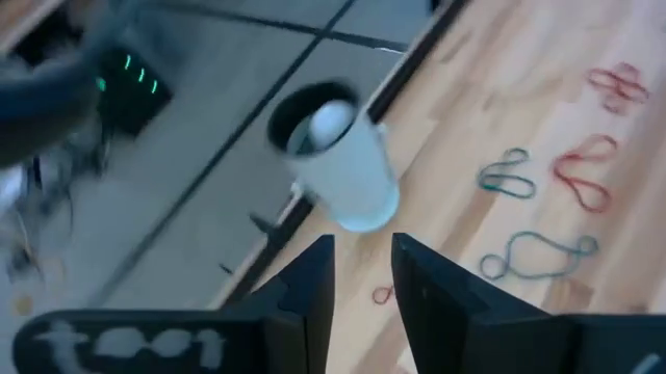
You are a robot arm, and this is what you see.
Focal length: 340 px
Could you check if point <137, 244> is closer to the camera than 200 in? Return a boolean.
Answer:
true
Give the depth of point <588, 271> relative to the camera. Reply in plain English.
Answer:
It's roughly 14.2 in from the lens.
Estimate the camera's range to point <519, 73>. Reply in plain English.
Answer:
Point <519, 73> sits about 20.3 in away.
